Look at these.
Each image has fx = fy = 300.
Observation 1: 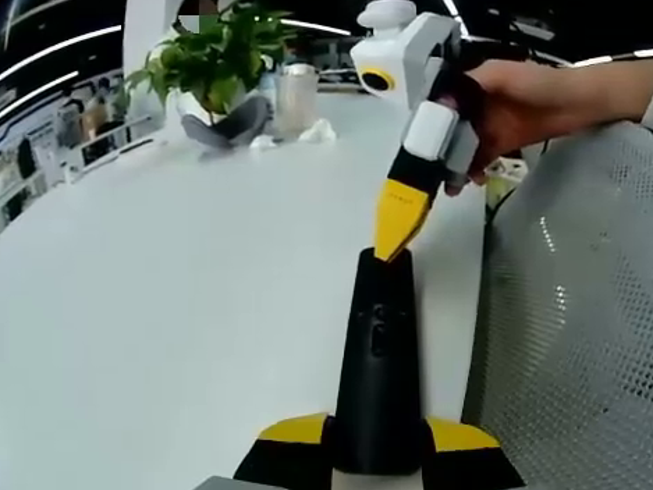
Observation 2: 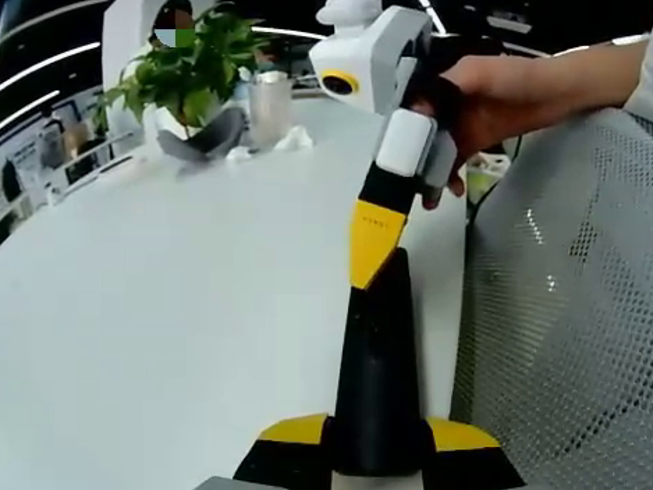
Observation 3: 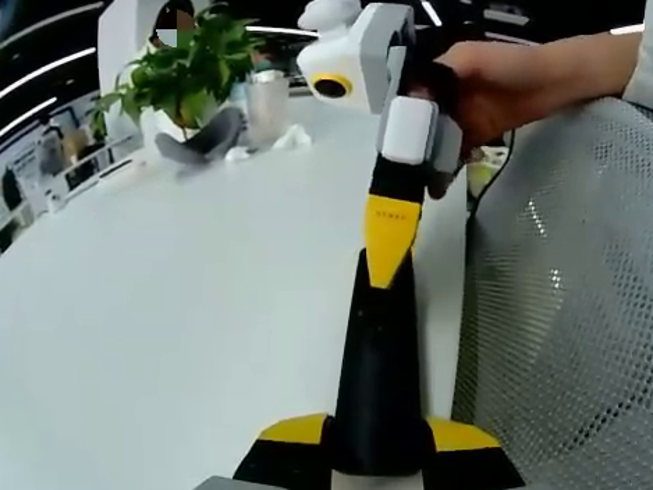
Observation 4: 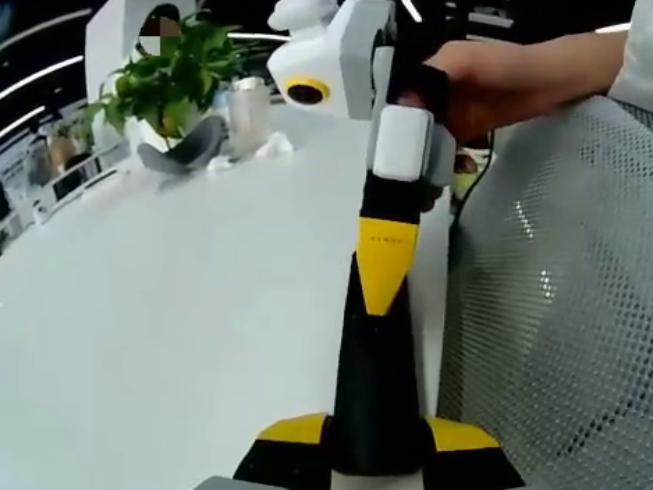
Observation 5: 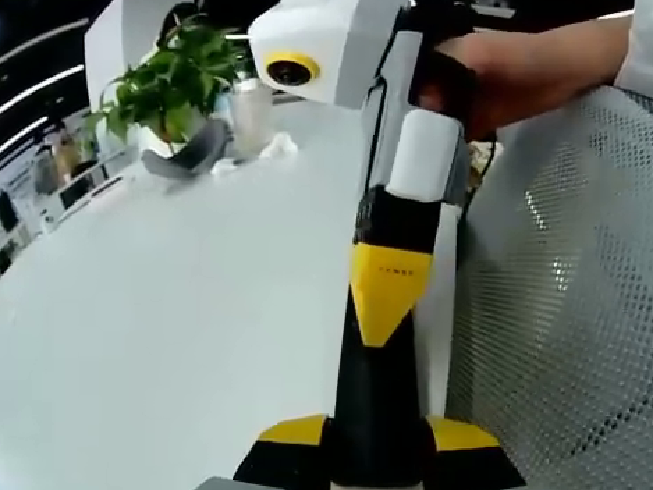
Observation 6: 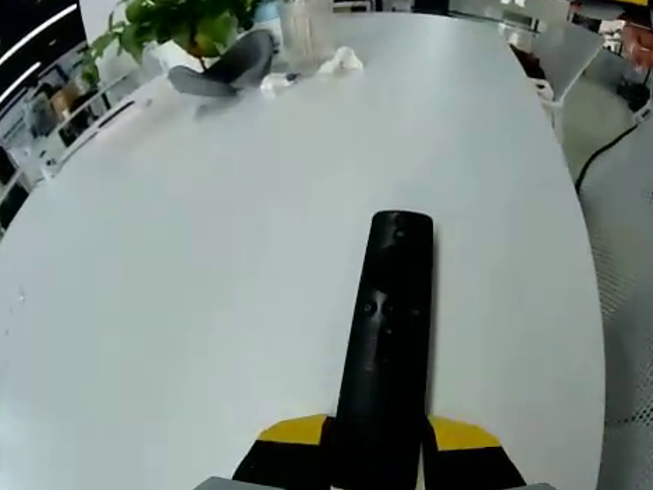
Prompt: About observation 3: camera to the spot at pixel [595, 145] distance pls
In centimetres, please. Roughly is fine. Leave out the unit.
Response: 11

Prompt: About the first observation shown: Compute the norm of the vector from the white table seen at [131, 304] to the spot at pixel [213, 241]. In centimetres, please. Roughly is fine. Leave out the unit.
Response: 9

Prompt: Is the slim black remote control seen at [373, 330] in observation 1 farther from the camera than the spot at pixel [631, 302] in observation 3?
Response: Yes

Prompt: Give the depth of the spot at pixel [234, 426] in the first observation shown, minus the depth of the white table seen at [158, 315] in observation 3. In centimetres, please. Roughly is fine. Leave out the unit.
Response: -7

